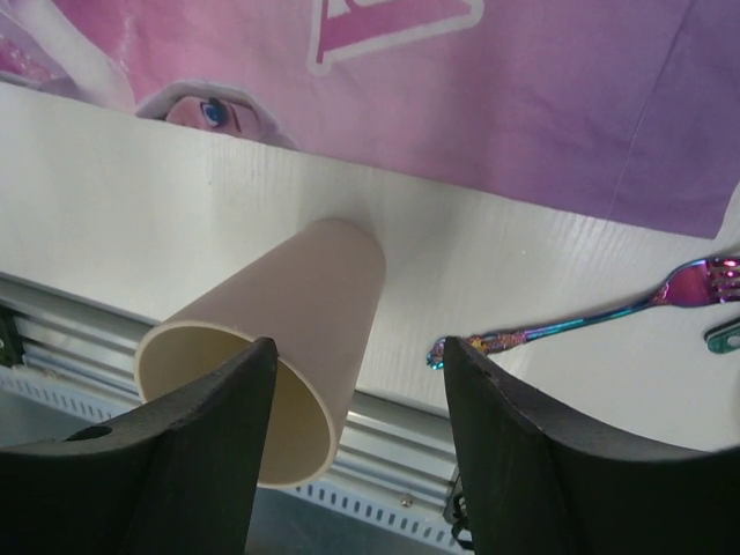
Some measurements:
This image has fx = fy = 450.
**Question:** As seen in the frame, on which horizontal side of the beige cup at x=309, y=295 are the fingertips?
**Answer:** right

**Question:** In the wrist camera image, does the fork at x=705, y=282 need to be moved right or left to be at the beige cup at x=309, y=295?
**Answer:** left

